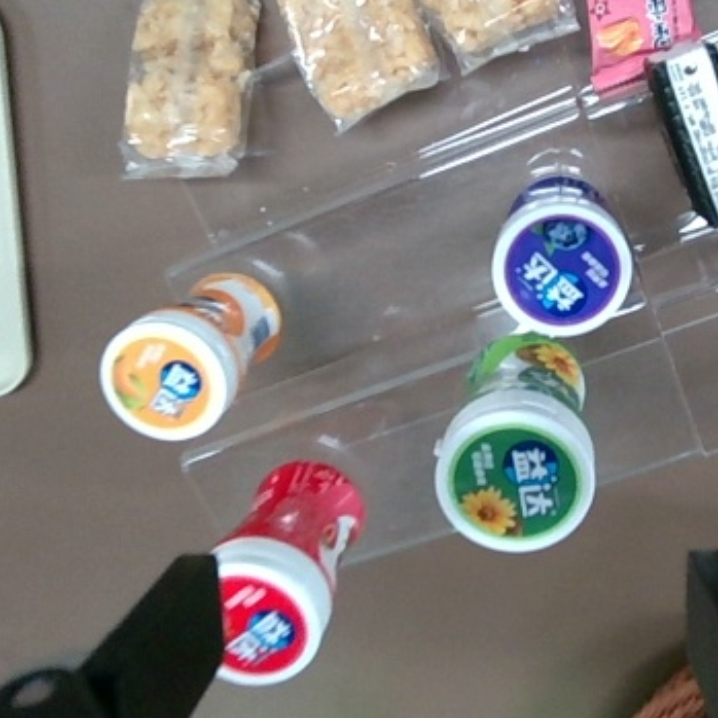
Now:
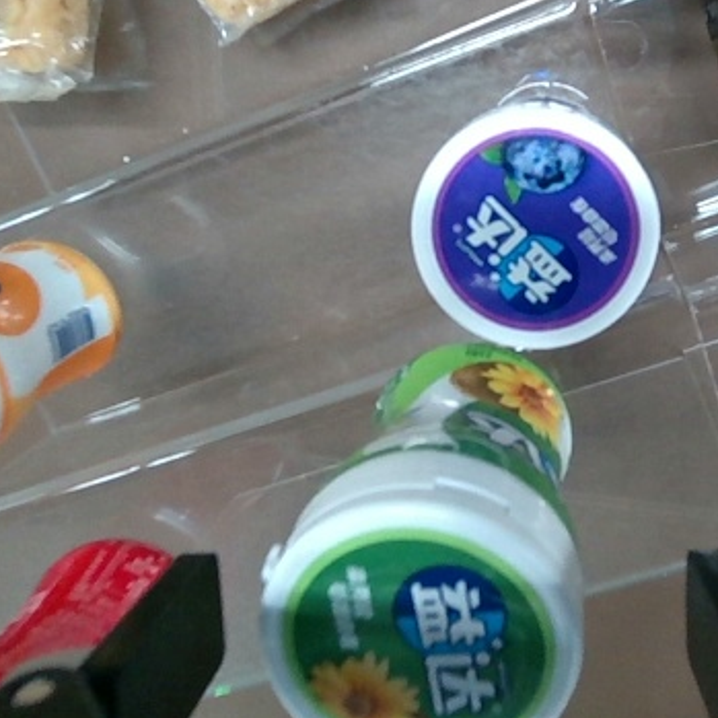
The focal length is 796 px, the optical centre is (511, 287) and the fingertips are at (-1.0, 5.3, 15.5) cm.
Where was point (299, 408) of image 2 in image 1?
[411, 377]
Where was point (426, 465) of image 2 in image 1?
[515, 395]
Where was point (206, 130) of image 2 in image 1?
[328, 192]
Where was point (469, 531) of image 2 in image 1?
[539, 424]
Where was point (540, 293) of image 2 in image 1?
[565, 305]
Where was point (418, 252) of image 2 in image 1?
[496, 284]
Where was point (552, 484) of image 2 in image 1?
[576, 409]
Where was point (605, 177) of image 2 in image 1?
[600, 240]
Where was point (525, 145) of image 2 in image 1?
[555, 224]
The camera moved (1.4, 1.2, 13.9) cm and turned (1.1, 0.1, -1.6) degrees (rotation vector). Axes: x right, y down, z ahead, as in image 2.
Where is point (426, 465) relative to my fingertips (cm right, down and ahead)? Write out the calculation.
In image 1: (515, 395)
Lens distortion: small
Corrected for the turn = (515, 395) rotated by (-1.1, -0.1, 1.6) degrees = (510, 411)
Parallax in x = 510 − 426 = 84 px
Pixels from centre = 510 − 511 = -1 px
Depth = (focal length × move right − pixels from centre × move ahead) / parallax = (796 × 1.4 − (-1) × 13.9) / 84 = (1114.4 − (-13.9)) / 84 = 1128.3 / 84 = 13.4 cm
Right of the camera = (x − centre x) × depth / focal length = (426 − 511) × 13.4 / 796 = -1.4 cm
Down from the camera = (y − centre y) × depth / focal length = (465 − 287) × 13.4 / 796 = 3.0 cm
Offset = (right, down, depth) − fingertips = (-1.4, 3.0, 13.4) − (-1.0, 5.3, 15.5) = (-0.4, -2.3, -2.1) cm
If I closed now, would that point be between the fingertips? no
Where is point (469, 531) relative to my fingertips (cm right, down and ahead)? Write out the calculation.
In image 1: (539, 424)
Lens distortion: small
Corrected for the turn = (539, 424) rotated by (-1.1, -0.1, 1.6) degrees = (534, 440)
Parallax in y = 440 − 531 = -91 px
Pixels from centre = 440 − 287 = 153 px
Depth = (focal length × move down − pixels from centre × move ahead) / parallax = (796 × 1.2 − 153 × 13.9) / (-91) = (955.2 − 2126.7) / (-91) = -1171.5 / (-91) = 12.9 cm
Right of the camera = (x − centre x) × depth / focal length = (469 − 511) × 12.9 / 796 = -0.7 cm
Down from the camera = (y − centre y) × depth / focal length = (531 − 287) × 12.9 / 796 = 4.0 cm
Offset = (right, down, depth) − fingertips = (-0.7, 4.0, 12.9) − (-1.0, 5.3, 15.5) = (0.3, -1.3, -2.6) cm
If I closed now, would that point be between the fingertips? maybe
